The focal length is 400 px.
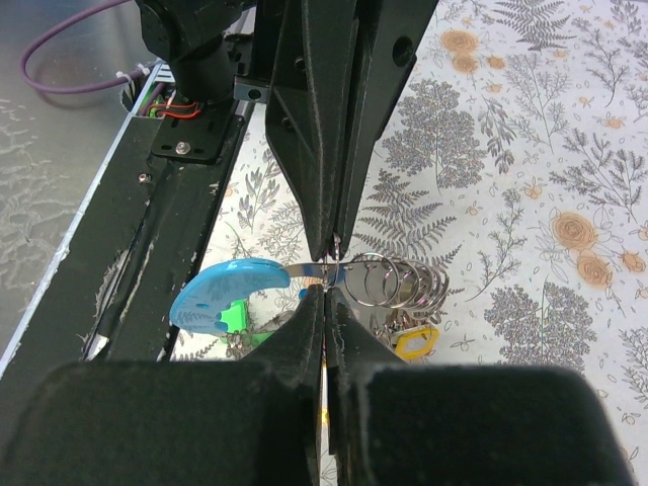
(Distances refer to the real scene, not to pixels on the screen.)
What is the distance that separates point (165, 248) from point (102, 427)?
356 millimetres

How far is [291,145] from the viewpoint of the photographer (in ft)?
0.606

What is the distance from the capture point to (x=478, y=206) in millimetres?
380

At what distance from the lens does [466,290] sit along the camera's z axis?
1.118ft

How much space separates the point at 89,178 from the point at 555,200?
461 millimetres

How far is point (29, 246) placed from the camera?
36.1cm

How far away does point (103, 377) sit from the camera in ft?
0.110

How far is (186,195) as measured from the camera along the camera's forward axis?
1.270ft

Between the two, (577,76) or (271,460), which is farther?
(577,76)

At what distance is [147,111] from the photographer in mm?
440

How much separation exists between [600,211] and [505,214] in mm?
93

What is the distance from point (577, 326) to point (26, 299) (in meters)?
0.468

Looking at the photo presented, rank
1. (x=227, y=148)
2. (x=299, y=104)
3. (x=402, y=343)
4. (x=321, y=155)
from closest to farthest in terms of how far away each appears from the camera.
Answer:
(x=321, y=155) → (x=299, y=104) → (x=402, y=343) → (x=227, y=148)

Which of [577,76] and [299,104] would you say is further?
[577,76]

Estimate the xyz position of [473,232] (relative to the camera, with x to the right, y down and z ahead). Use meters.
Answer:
(0.135, -0.014, 0.366)

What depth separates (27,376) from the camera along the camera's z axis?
30.8 cm

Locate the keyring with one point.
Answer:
[390,284]

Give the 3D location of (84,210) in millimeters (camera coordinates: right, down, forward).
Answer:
(-234, -36, 378)
